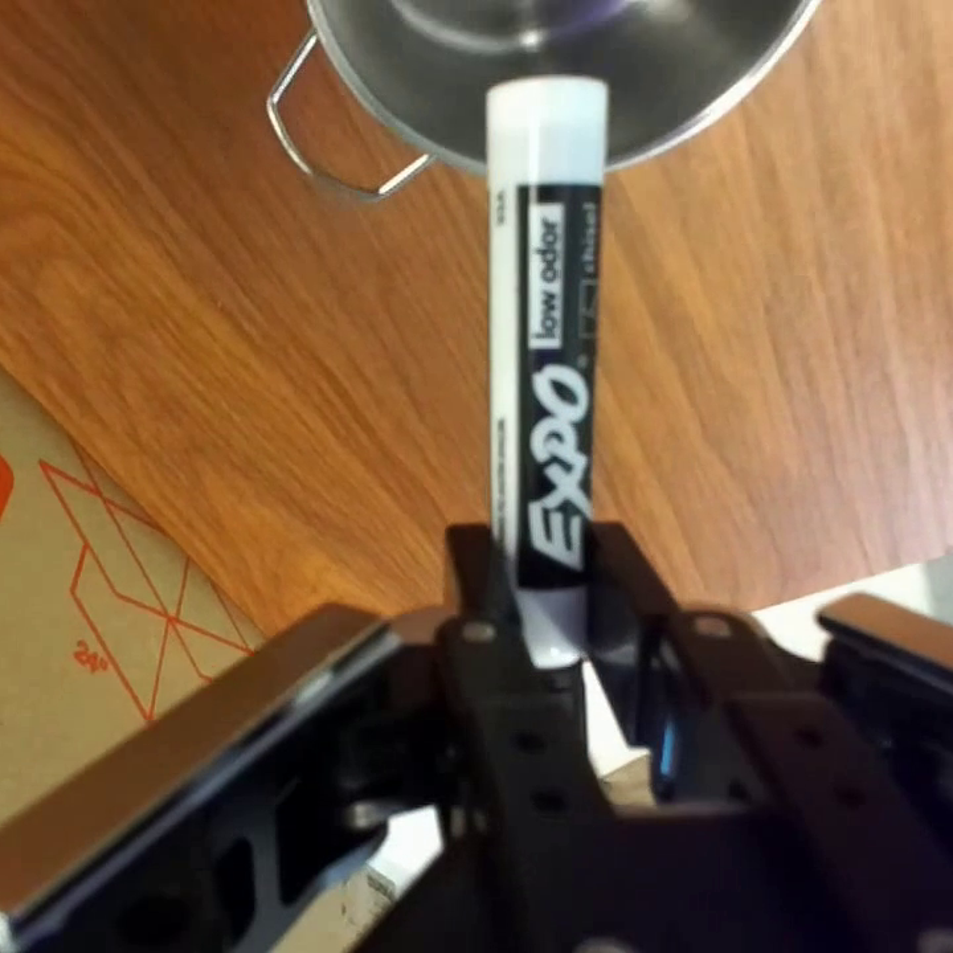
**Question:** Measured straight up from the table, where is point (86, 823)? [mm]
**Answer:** Roughly 210 mm

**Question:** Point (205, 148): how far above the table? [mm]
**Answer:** Roughly 0 mm

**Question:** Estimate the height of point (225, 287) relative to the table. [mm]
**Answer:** Roughly 0 mm

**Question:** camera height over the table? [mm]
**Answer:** Roughly 255 mm

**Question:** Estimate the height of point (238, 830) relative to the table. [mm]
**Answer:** Roughly 204 mm

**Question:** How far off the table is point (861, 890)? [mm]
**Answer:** Roughly 221 mm

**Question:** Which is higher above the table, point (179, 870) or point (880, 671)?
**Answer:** Point (179, 870)

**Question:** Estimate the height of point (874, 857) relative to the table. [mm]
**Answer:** Roughly 217 mm

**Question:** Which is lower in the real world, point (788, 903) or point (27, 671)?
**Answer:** Point (27, 671)

